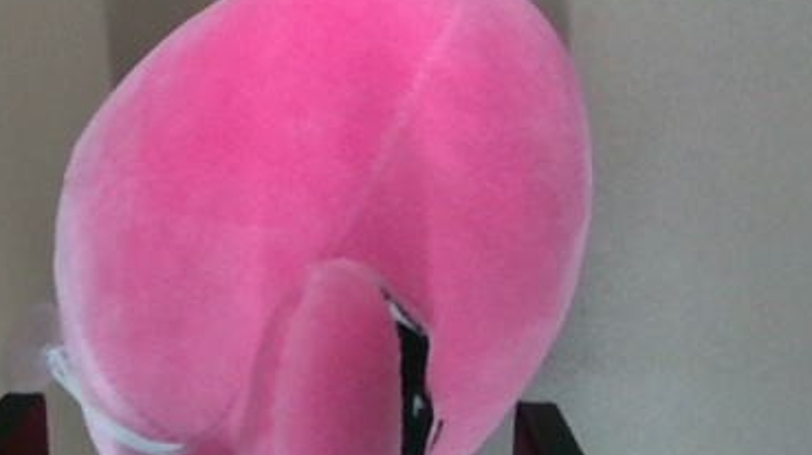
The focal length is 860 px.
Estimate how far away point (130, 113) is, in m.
0.193
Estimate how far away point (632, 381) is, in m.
0.287
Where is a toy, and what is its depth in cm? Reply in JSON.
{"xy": [324, 203], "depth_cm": 16.8}
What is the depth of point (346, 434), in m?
0.134
